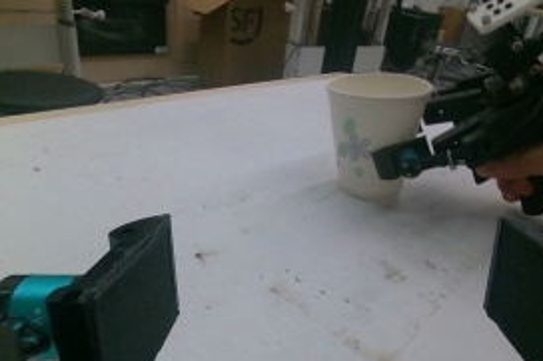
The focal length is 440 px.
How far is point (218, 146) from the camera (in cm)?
39.2
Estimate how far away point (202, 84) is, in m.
2.724
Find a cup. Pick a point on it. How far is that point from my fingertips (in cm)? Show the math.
Where the fingertips would meet: pixel (330, 265), depth ~ 11.4 cm
Cup: pixel (376, 134), depth ~ 31.0 cm
Forward = object depth - fingertip depth = 31.0 - 11.4 = 19.6 cm
Right of the fingertips ~ 4.9 cm
Down from the fingertips ~ -8.1 cm
Straight-line distance = sqrt(forward**2 + right**2 + down**2) = sqrt(19.6**2 + 4.9**2 + (-8.1)**2) = 21.8 cm
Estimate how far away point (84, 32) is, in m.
2.350
